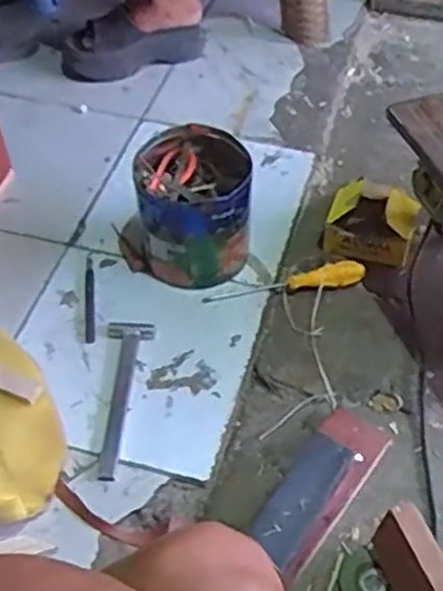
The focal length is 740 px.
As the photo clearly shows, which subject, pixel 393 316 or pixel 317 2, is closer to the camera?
pixel 393 316

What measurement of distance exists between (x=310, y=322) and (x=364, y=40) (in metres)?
0.699

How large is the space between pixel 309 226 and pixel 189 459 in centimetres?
42.4

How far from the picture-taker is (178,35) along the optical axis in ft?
4.262

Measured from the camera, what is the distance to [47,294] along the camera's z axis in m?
0.972

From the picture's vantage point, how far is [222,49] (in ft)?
4.411

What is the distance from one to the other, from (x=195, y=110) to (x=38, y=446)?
0.683m

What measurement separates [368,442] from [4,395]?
0.414m

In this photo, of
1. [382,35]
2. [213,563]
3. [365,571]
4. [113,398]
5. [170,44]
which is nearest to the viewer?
[213,563]

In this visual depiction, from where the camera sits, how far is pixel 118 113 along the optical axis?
1.305 metres

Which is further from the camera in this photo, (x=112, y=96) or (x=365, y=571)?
(x=112, y=96)

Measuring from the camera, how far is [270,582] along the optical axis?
407 millimetres

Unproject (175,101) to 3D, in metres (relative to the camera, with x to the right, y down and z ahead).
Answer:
(-0.076, -0.326, 1.258)

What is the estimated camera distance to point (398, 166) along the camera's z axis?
3.965 ft

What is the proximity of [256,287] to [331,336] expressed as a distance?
0.120 metres

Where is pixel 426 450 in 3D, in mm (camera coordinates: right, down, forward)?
(237, 179, 837)

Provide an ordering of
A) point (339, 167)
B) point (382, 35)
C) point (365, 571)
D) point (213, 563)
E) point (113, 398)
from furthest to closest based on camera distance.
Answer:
point (382, 35) > point (339, 167) > point (113, 398) > point (365, 571) > point (213, 563)

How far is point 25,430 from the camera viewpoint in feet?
2.632

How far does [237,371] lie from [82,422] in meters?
0.200

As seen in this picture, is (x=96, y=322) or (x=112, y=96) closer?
(x=96, y=322)

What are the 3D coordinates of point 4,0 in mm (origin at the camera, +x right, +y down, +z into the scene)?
(-327, -445, 1144)

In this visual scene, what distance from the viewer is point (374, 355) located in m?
0.927

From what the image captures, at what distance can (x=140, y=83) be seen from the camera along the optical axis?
1.298 meters
